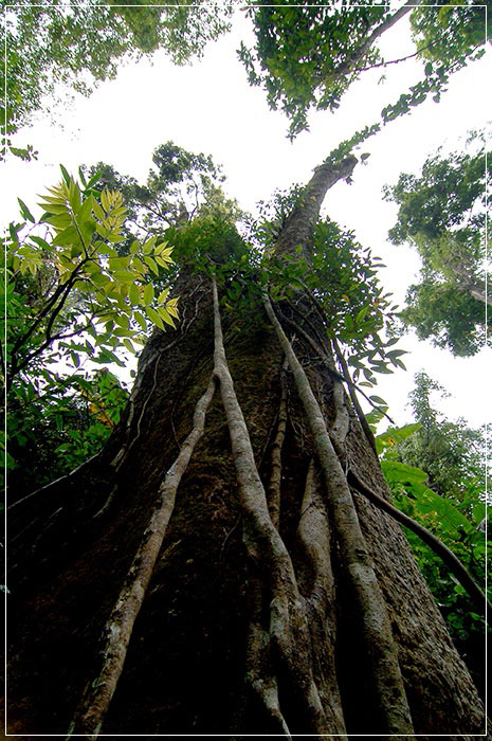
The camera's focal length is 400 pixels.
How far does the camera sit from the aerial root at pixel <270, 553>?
396.4 centimeters.
